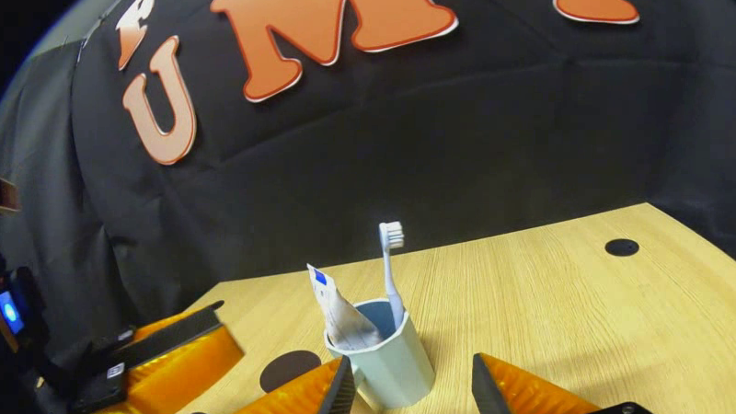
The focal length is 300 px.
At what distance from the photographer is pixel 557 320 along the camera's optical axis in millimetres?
247

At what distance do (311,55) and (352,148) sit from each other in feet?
0.64

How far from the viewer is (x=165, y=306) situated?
0.71 metres

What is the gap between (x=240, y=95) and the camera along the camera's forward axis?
47.9cm

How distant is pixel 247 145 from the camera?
1.762 feet

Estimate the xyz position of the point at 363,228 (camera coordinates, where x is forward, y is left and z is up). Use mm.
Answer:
(575, 8, -47)

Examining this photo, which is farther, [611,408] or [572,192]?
[572,192]

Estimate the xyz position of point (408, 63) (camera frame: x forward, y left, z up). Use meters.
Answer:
(0.388, -0.052, 0.242)

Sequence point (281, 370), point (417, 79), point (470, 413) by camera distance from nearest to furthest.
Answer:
1. point (470, 413)
2. point (281, 370)
3. point (417, 79)

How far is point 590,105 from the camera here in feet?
1.10

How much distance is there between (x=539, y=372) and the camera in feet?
0.63

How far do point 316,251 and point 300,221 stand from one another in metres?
0.09

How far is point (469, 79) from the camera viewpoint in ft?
1.24

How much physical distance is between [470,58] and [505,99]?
8.7 cm

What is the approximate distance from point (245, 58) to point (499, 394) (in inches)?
23.15

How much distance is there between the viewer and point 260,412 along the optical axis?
0.266 feet

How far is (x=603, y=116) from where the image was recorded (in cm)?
33.4

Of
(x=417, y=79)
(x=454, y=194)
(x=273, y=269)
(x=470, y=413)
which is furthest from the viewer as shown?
(x=273, y=269)

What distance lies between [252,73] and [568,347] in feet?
2.06

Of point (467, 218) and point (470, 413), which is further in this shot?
point (467, 218)

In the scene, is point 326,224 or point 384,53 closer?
point 384,53

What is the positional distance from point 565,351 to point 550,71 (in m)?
0.42

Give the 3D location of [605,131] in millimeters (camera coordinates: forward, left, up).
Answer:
(346, -371, 152)
